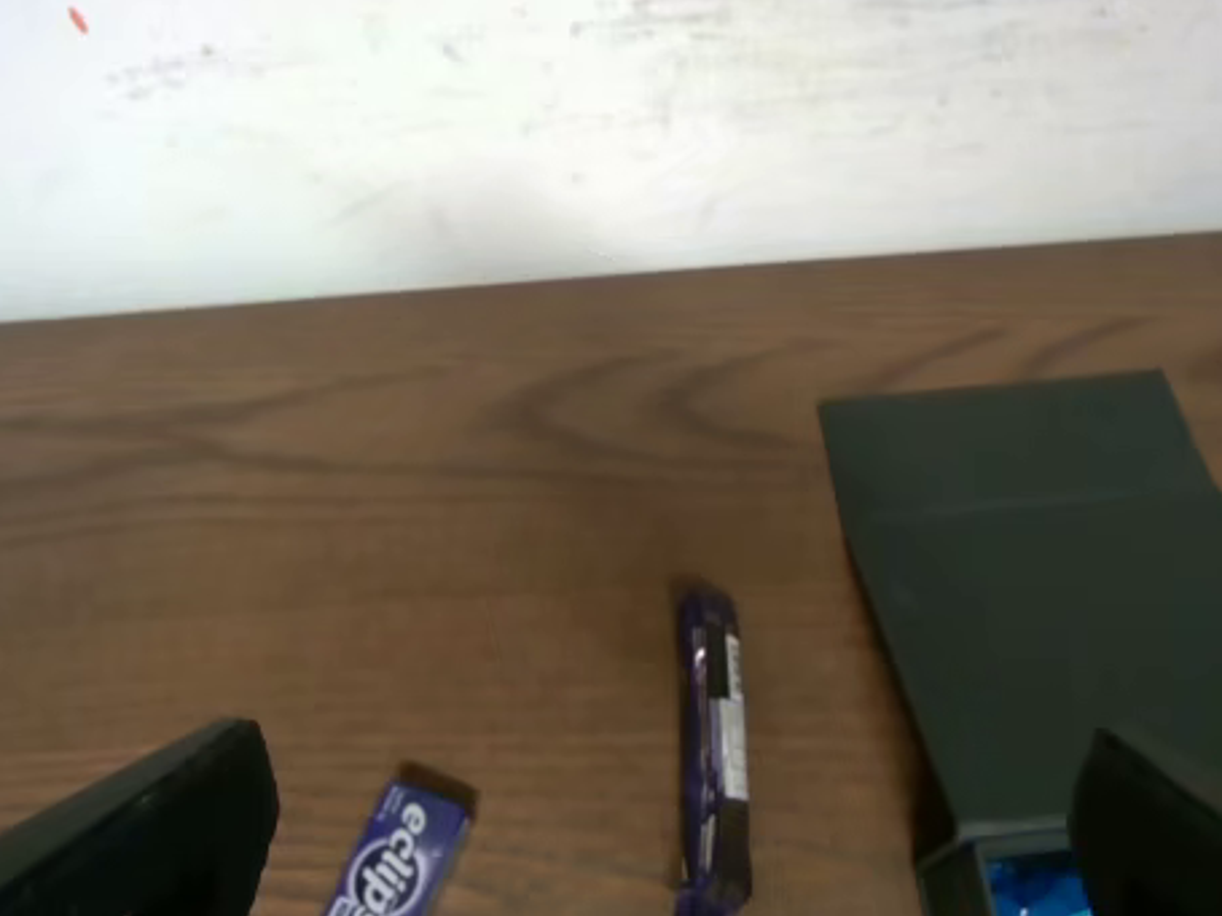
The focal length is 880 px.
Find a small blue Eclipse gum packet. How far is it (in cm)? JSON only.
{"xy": [417, 831], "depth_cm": 36.3}
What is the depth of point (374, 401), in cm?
50.6
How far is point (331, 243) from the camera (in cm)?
54.1
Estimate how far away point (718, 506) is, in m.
0.463
